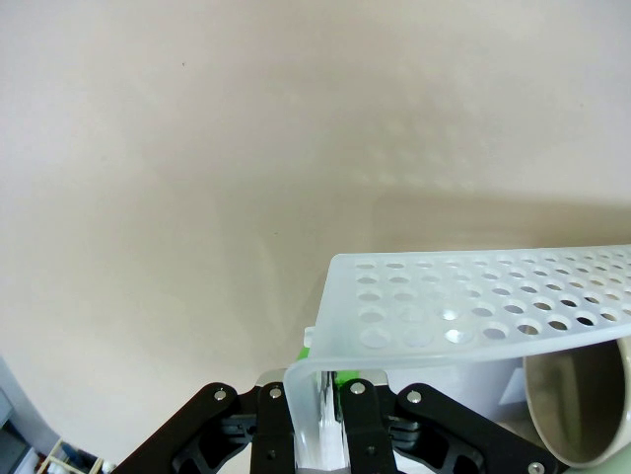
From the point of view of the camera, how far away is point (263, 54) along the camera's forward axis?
13.4 centimetres

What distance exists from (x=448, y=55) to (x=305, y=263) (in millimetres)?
116

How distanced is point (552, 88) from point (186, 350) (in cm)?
25.4

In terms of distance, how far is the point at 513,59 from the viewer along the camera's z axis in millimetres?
120

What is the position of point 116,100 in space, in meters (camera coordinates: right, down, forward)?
(-0.099, -0.071, 0.149)

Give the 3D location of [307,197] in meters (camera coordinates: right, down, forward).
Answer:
(-0.004, -0.020, 0.161)

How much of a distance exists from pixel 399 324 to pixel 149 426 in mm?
295

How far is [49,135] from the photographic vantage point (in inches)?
6.35

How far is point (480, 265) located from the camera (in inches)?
5.15

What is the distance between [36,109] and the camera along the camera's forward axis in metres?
0.154

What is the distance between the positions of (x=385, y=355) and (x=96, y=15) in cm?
19.6

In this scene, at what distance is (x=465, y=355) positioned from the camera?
3.36 inches

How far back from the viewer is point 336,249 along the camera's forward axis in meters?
0.169

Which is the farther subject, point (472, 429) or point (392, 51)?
point (392, 51)

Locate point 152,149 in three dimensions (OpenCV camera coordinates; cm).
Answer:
(-8.0, -4.6, 16.0)

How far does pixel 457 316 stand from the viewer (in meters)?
0.100

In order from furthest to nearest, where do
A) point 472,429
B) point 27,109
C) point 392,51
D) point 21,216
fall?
1. point 21,216
2. point 27,109
3. point 392,51
4. point 472,429

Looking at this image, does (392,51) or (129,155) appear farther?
(129,155)

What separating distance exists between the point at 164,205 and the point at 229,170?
42 millimetres

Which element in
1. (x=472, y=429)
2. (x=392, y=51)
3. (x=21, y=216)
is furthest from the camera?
(x=21, y=216)

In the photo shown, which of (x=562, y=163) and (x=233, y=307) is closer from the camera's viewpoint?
(x=562, y=163)

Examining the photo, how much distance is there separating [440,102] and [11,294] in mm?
355

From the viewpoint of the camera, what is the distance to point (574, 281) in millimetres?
112
